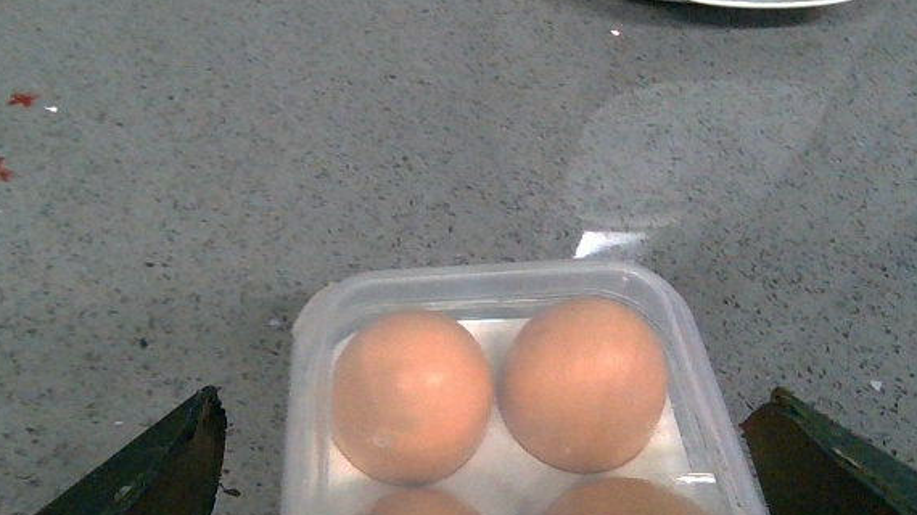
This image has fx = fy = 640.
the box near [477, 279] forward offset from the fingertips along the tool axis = 2.2 inches
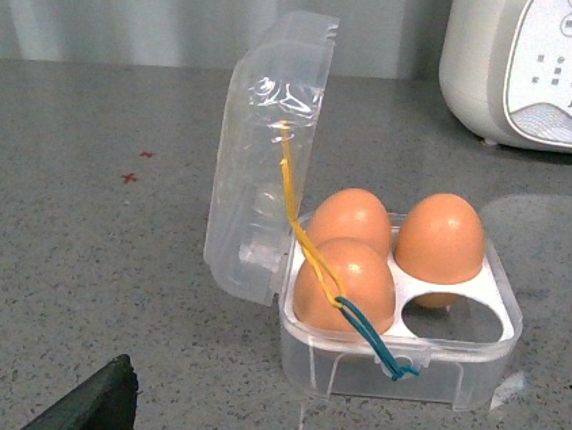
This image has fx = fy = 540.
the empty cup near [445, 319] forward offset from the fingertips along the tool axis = 5.4 inches
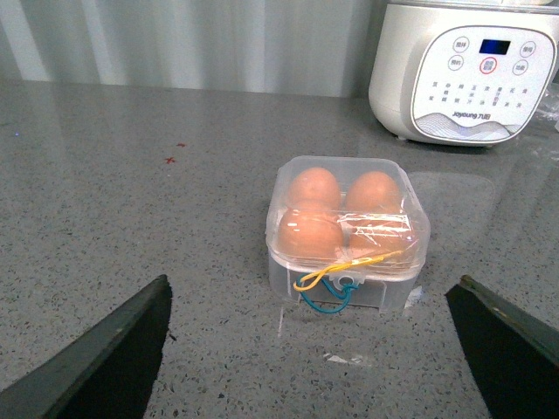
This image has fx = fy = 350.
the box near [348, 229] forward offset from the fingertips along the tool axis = 3.9 inches
